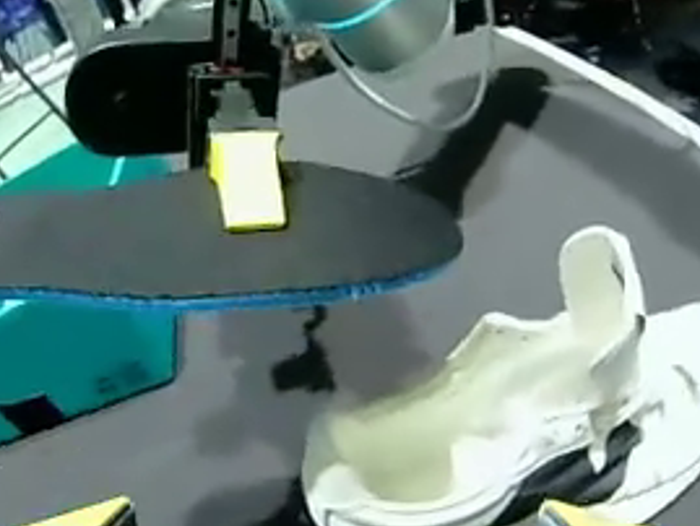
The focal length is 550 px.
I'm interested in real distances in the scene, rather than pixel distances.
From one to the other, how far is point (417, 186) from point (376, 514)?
42.2 centimetres

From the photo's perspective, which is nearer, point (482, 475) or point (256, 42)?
point (256, 42)

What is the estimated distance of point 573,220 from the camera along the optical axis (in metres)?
0.49

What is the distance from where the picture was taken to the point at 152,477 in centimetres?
39.5

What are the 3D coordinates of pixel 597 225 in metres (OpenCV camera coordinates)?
(0.230, -0.039, 0.478)

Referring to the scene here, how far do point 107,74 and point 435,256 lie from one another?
18.3cm

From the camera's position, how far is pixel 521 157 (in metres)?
0.60

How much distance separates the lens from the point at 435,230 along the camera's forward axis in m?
0.21

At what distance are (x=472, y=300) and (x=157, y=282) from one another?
328 mm

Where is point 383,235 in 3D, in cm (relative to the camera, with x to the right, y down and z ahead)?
(1.2, -1.0, 20.2)

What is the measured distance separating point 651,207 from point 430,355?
0.891 ft

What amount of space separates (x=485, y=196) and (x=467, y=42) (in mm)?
512

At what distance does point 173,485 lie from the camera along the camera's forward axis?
38.4 centimetres

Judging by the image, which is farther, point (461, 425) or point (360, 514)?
point (461, 425)

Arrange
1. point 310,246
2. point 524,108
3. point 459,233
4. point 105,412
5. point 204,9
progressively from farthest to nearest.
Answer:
point 524,108 → point 105,412 → point 204,9 → point 459,233 → point 310,246

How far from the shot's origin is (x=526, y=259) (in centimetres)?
47.0

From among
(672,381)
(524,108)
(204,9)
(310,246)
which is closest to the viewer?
(310,246)

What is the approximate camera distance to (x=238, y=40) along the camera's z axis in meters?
0.24

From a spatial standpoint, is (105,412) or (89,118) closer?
(89,118)

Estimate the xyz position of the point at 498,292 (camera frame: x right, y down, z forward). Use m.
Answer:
(0.124, 0.024, 0.450)

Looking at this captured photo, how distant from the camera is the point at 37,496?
1.334 feet

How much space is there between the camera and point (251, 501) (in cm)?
35.9

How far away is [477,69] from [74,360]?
711 millimetres
